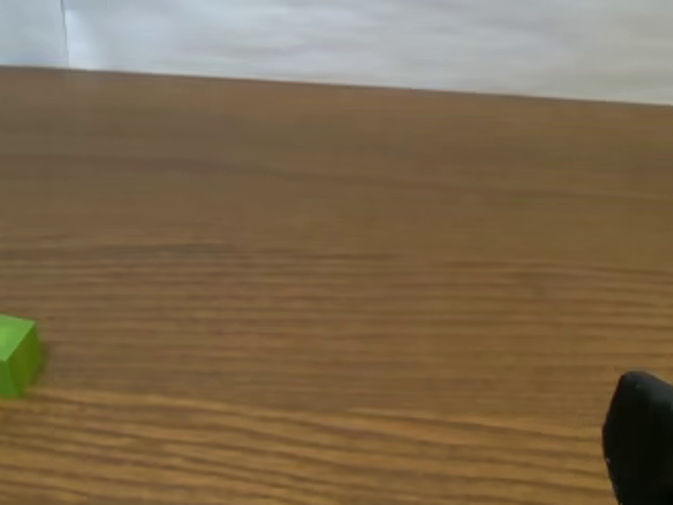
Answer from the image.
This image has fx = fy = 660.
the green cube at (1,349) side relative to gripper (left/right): left
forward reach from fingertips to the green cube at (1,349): 5 in
